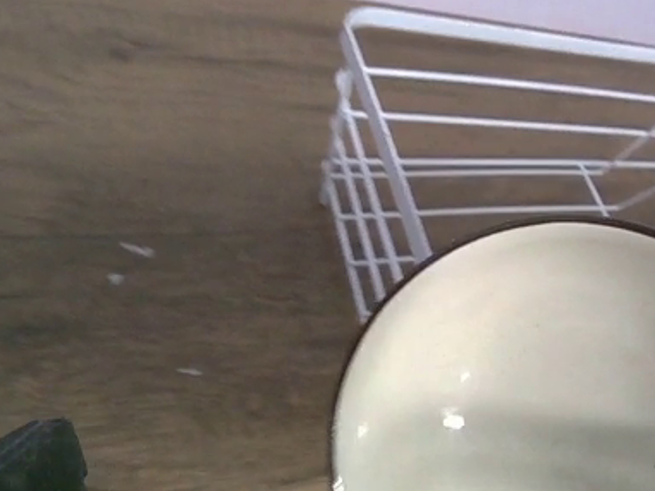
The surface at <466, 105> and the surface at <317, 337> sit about 23.8 centimeters from each other.
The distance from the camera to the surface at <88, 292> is 33.5 centimeters.
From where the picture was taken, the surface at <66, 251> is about 34.3 centimeters away.
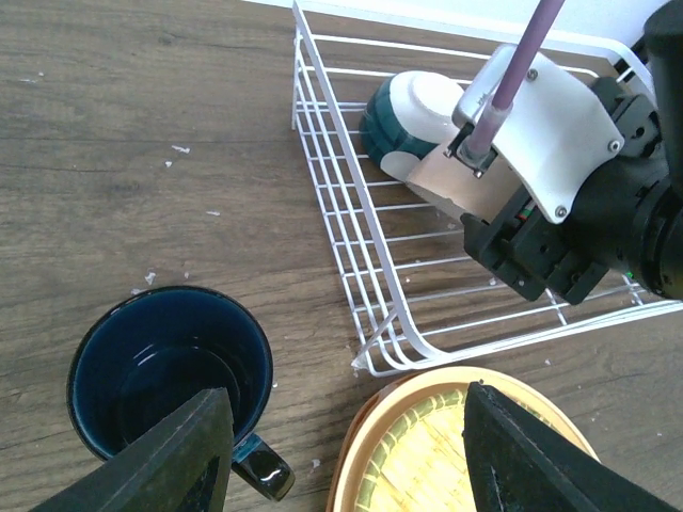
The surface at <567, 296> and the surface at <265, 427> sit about 20.4 centimeters from each other.
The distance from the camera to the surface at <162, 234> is 31.7 centimeters.
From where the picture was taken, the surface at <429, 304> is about 36.2 centimeters away.
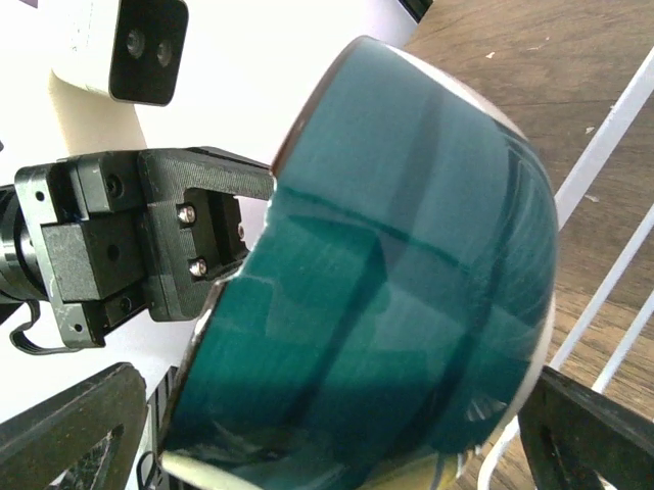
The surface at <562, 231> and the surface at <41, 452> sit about 28.0 centimeters from each other.
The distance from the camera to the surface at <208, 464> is 6.2 centimeters.
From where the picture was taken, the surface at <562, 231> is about 25.5 centimeters away.
